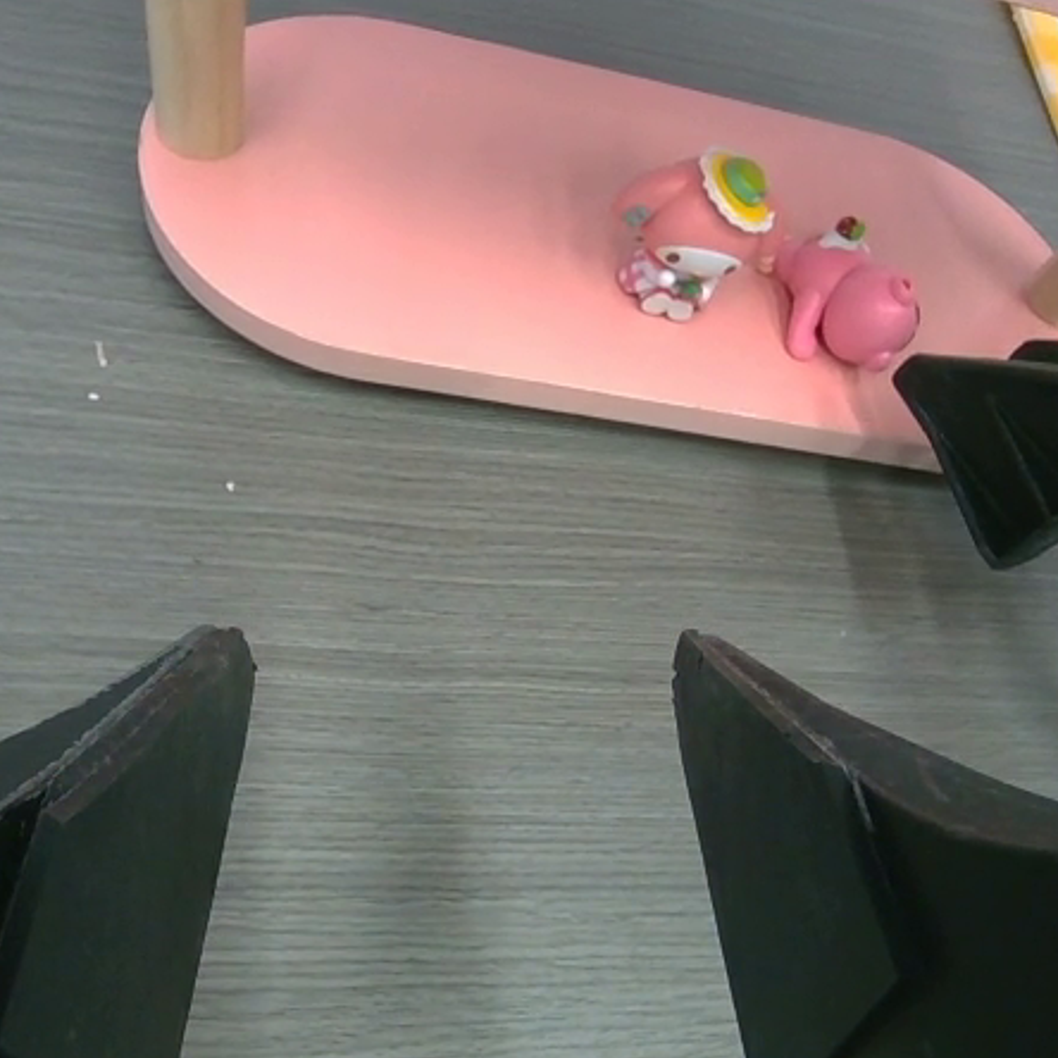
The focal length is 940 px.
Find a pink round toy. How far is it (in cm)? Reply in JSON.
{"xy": [699, 215], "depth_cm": 29.6}
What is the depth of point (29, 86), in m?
0.365
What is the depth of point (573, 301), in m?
0.335
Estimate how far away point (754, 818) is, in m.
0.110
